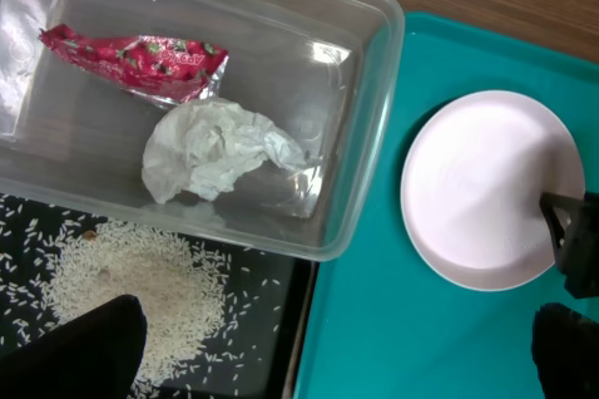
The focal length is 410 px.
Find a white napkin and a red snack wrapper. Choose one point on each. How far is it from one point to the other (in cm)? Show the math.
White napkin: pixel (212, 142), depth ≈ 32.4 cm
Red snack wrapper: pixel (166, 68), depth ≈ 32.6 cm
Offset across the image ≈ 7.1 cm
Depth offset = 32.6 - 32.4 = 0.2 cm
Straight-line distance = √(offset across the image² + depth offset²) = √(7.1² + 0.2²) = 7.1 cm
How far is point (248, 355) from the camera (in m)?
0.366
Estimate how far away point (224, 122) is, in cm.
31.7
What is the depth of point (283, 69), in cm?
36.4
